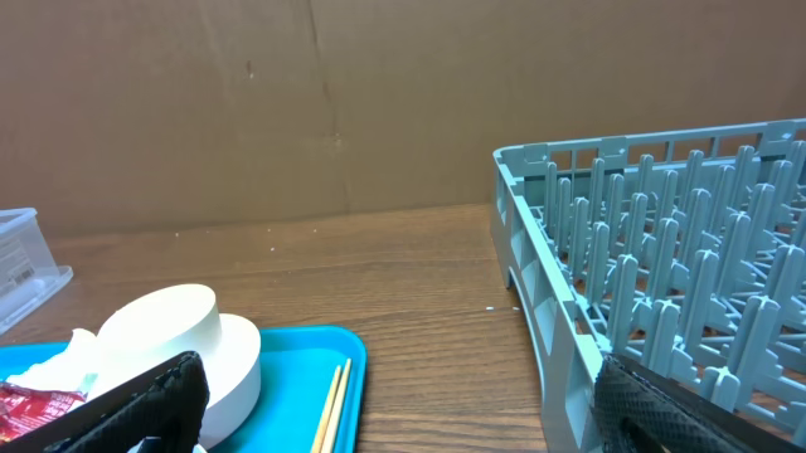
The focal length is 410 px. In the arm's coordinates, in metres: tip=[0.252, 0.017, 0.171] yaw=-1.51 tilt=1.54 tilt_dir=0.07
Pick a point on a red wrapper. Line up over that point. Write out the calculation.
Red wrapper: at (32, 408)
Going straight down, the gripper lands: below the picture
Offset right in the picture ≈ -0.308 m
Offset up in the picture ≈ 0.146 m
Picture right, in the arm's axes = (cos(yaw), sin(yaw)) = (cos(-1.51), sin(-1.51)) = (0.061, -0.998)
Picture up, in the arm's axes = (-sin(yaw), cos(yaw)) = (0.998, 0.061)
Move = offset right × picture right + offset up × picture up = -0.308 × (0.061, -0.998) + 0.146 × (0.998, 0.061) = (0.127, 0.316) m
New position = tip + move = (0.252, 0.017) + (0.127, 0.316) = (0.379, 0.333) m
Distance to move = √(0.127² + 0.316²) = 0.341 m
Lined up before moving (within 0.02 m)? 0.341 ≥ 0.02, so no
